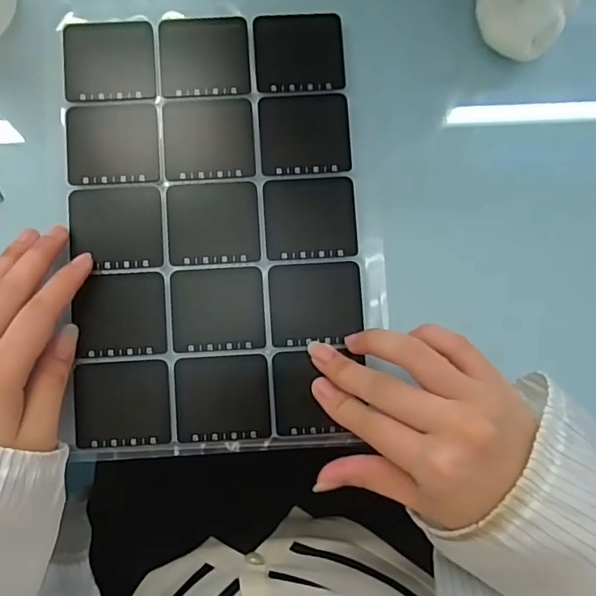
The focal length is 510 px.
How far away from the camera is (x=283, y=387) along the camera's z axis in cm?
30.2

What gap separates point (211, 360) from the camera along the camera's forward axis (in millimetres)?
299

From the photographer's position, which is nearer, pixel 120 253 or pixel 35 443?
pixel 35 443

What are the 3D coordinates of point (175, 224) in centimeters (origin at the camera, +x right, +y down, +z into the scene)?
(-7.6, -4.4, 30.7)

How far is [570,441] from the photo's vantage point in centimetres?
25.8

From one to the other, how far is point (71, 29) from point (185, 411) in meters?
0.25

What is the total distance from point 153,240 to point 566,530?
0.26 metres

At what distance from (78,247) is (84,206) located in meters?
0.03

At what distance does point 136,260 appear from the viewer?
30.2cm

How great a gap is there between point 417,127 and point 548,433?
40.4 centimetres

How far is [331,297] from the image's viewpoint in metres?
0.31

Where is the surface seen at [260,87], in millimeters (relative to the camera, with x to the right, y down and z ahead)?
(-25, -130, 324)

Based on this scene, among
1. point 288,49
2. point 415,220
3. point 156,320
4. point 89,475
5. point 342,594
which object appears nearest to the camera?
point 156,320

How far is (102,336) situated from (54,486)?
87mm

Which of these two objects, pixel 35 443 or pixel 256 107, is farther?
pixel 256 107

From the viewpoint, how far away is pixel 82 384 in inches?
11.30

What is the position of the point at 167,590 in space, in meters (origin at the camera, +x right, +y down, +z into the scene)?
(-0.106, 0.236, 0.389)

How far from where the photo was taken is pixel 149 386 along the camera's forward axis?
0.29 m

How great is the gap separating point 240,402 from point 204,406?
0.070 feet

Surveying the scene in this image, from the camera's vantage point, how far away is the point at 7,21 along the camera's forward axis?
0.31 metres

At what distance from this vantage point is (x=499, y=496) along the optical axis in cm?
23.6

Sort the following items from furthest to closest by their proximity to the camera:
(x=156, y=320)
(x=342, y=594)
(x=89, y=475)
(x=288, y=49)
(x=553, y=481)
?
(x=89, y=475) → (x=342, y=594) → (x=288, y=49) → (x=156, y=320) → (x=553, y=481)

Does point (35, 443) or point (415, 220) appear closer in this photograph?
point (35, 443)
